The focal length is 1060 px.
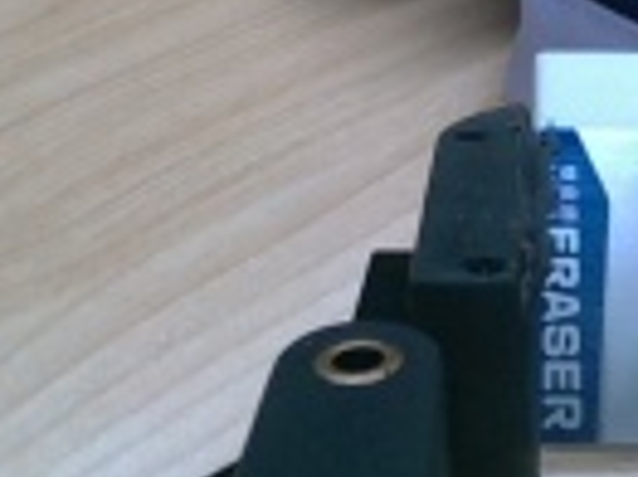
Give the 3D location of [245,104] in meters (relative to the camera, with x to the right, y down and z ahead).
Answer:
(-0.015, -0.030, 0.242)

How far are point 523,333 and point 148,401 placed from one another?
0.427ft

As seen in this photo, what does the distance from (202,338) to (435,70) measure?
83mm

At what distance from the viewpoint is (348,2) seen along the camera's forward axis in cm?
26.2

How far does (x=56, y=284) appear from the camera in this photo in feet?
0.712

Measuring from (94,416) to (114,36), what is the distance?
0.103 metres

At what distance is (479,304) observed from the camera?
0.250 feet

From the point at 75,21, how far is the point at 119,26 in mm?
11

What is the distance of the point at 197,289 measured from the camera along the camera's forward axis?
211mm

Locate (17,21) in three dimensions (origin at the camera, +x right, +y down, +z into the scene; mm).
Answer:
(-72, -53, 270)

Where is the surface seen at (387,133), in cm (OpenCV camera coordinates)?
(1.5, -2.3, 23.1)

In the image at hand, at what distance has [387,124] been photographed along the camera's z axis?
23.3cm

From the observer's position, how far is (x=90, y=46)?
0.855 ft

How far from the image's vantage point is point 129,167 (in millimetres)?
234

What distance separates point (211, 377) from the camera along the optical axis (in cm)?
19.9

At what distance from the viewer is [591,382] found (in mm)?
96
